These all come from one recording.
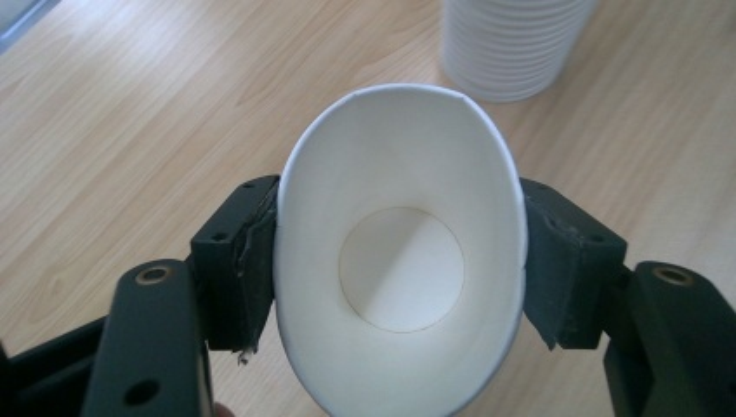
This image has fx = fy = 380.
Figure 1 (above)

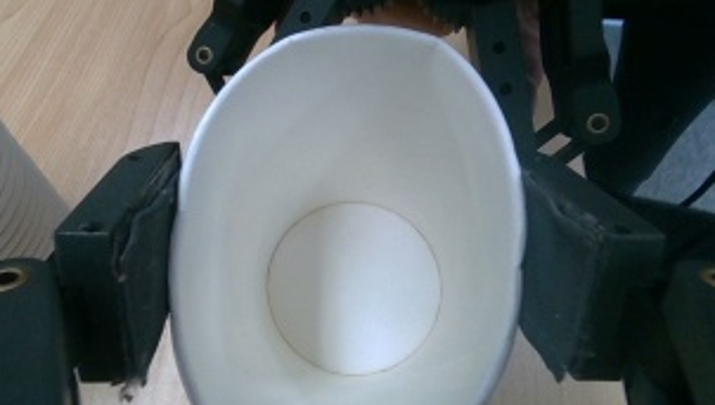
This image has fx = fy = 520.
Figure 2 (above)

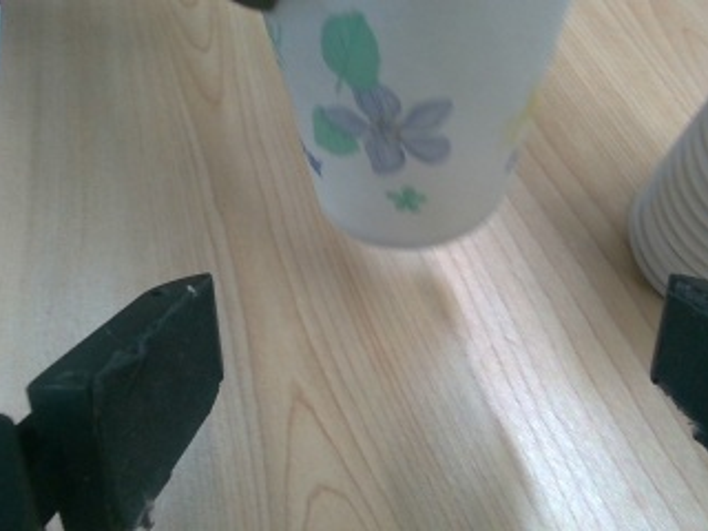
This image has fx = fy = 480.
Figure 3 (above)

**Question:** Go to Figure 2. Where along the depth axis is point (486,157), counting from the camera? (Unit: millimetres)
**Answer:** 101 millimeters

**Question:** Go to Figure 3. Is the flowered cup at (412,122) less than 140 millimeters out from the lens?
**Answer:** yes

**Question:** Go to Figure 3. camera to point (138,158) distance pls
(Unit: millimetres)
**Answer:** 214 millimeters

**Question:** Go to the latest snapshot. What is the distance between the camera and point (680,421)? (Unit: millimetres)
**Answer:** 143 millimeters

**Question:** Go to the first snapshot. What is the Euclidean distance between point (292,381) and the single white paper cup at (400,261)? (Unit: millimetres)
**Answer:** 100 millimeters

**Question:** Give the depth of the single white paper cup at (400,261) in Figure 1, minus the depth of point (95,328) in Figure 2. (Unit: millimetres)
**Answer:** 61 millimeters

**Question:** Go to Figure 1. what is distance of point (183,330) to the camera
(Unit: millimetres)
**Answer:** 59 millimeters

